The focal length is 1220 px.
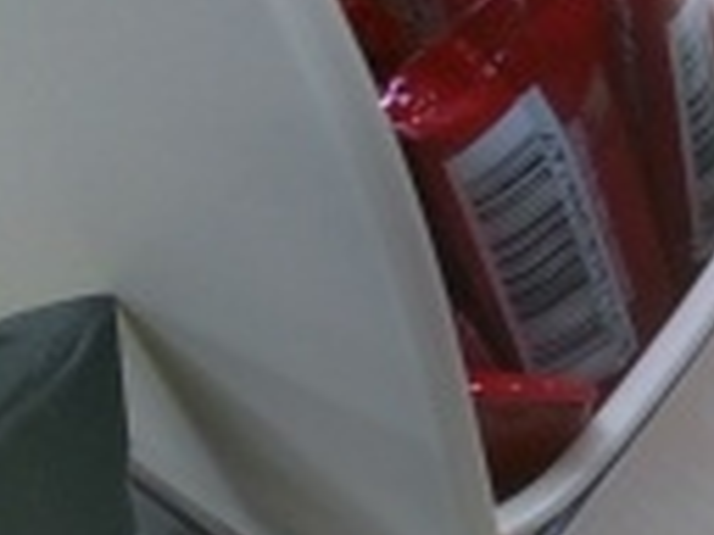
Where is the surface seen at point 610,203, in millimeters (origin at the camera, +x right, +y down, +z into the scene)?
(25, -6, 116)

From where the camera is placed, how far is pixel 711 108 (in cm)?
11.9

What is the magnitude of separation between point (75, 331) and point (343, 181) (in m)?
0.029

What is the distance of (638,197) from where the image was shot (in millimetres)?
119

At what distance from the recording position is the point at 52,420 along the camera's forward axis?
0.075 meters

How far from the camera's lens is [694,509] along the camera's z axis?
0.118 meters

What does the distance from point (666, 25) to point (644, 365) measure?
0.105 ft

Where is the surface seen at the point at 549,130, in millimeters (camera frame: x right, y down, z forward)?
(17, -12, 107)

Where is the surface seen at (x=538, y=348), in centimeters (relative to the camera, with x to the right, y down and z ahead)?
(1.8, 0.8, 11.7)

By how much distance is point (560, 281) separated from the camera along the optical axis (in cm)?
11.4

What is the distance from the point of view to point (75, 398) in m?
0.078

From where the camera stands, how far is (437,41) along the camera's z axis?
0.103 metres

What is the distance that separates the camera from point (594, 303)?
0.385ft

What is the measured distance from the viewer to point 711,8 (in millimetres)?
123
